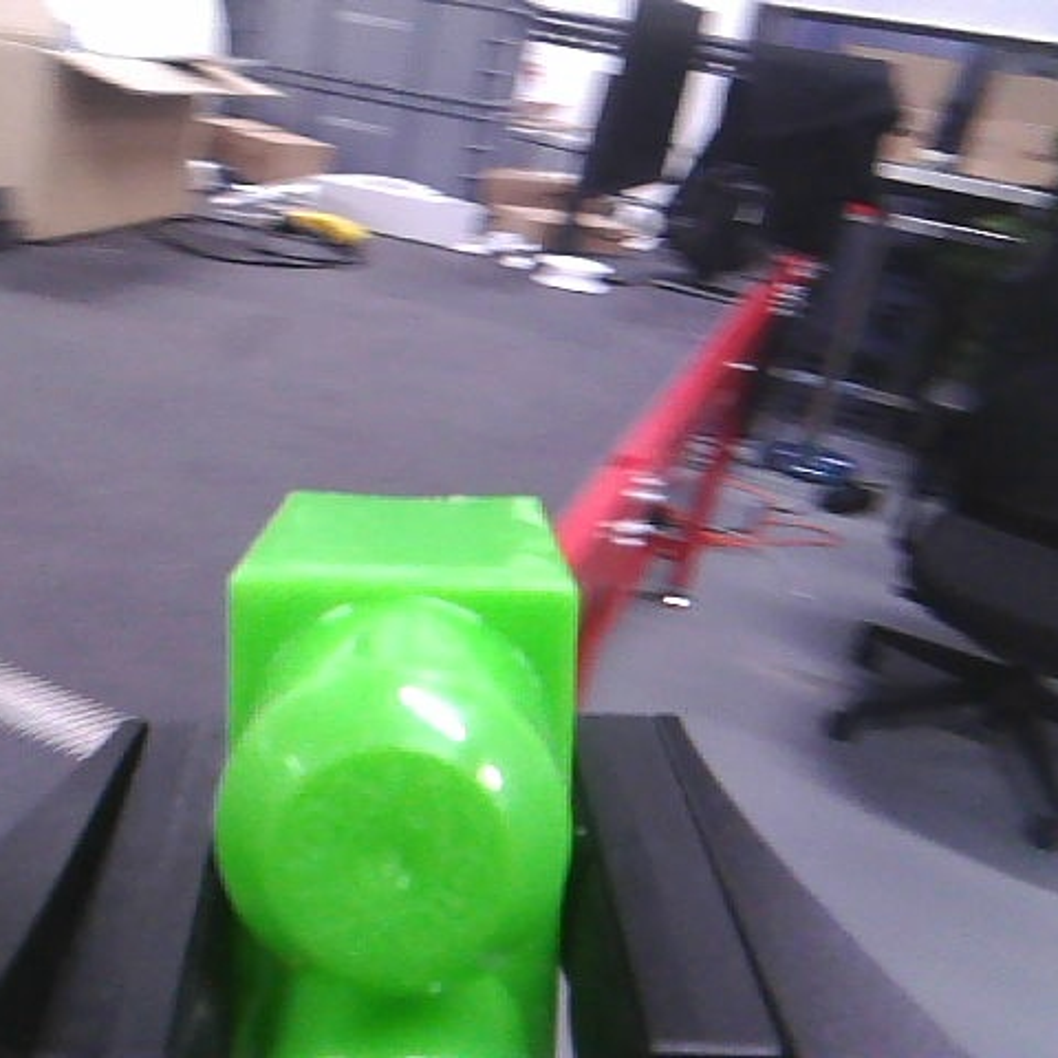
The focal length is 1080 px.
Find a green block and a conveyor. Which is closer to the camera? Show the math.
Green block: at (389, 640), depth: about 9.2 cm
Conveyor: at (34, 441), depth: about 92.9 cm
Depths: 9.2 < 92.9
Answer: green block
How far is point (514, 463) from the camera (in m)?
1.042
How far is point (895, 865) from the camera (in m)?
1.835
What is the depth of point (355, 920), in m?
0.085
